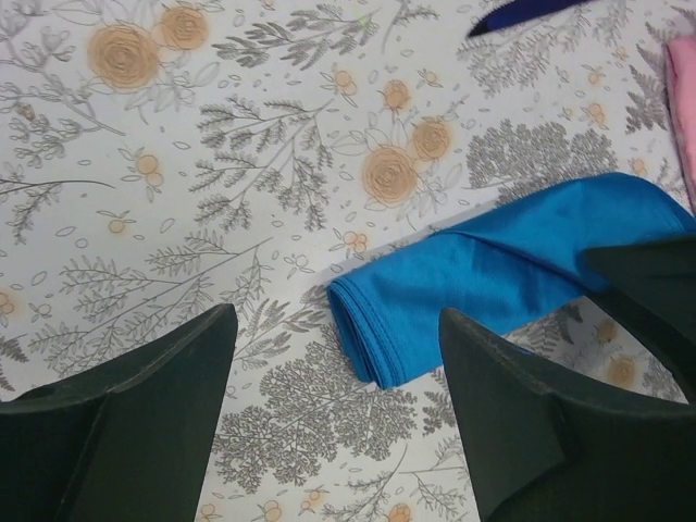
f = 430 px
[request] Check whether the distance from the camera to the point at x=112, y=27 exceeds 10 centimeters. Answer in JSON.
[reply] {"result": true}
[request] In terms of distance to the camera, which is greater: the point at x=520, y=223 or the point at x=519, y=375? Answer in JSON.
[reply] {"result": "point at x=520, y=223"}
[request] What is the distance between the camera and the point at x=517, y=148? Measure in centimeters. Answer in JSON.
[reply] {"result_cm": 31.7}
[request] does the point at x=538, y=311 exceed 14 centimeters in distance from the camera
Answer in JSON.
[reply] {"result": true}
[request] The point at x=303, y=266: more than 36 centimeters from the lens or not? Answer in JSON.
[reply] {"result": false}
[request] Distance of the point at x=647, y=196 from the lens? Measure in centimeters. Answer in JSON.
[reply] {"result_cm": 30.1}
